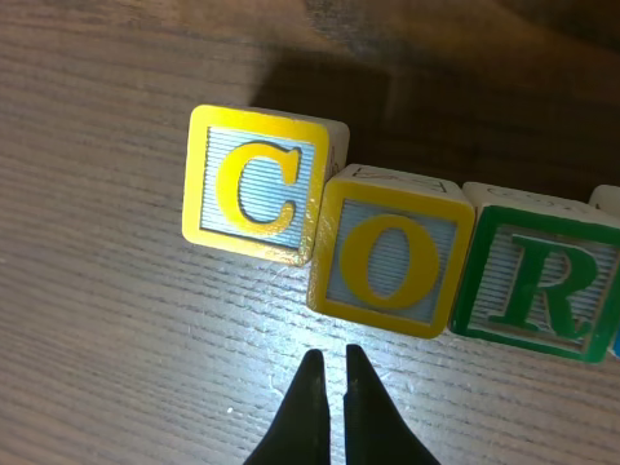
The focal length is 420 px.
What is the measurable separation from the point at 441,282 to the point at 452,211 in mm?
14

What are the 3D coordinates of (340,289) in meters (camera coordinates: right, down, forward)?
(0.006, 0.012, 0.088)

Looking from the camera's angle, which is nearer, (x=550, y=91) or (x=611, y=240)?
(x=611, y=240)

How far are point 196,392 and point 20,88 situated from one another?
0.361 feet

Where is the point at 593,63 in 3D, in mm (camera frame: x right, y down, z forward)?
(65, -39, 93)

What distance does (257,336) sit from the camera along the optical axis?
5.16 inches

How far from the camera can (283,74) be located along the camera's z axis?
110 millimetres

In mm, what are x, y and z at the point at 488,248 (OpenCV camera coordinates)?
(34, 3, 79)

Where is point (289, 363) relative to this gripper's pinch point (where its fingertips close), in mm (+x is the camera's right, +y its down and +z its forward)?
(-9, 6, 36)

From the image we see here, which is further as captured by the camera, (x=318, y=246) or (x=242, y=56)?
(x=242, y=56)

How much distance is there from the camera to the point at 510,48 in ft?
0.32

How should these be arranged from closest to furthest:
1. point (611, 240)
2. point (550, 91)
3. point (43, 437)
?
point (611, 240), point (550, 91), point (43, 437)

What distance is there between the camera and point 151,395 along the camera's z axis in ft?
0.48

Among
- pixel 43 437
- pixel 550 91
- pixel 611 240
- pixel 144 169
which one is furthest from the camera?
pixel 43 437

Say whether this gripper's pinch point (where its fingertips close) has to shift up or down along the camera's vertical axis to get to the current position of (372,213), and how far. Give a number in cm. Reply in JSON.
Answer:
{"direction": "up", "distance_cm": 3.8}

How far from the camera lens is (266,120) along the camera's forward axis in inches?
3.24

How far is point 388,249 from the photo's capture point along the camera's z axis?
3.28 inches

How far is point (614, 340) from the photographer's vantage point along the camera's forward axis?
7.8 cm

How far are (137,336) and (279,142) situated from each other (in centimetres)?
9.4

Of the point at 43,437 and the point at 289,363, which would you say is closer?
the point at 289,363

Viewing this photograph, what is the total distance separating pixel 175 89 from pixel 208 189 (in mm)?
44

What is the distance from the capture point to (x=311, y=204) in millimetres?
85

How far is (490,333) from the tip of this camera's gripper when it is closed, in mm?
38

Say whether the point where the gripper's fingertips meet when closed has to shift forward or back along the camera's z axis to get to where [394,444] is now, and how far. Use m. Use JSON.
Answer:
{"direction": "back", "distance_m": 0.038}

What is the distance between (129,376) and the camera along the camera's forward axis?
0.480ft

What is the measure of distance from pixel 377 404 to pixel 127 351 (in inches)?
4.21

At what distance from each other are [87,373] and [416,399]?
0.11 metres
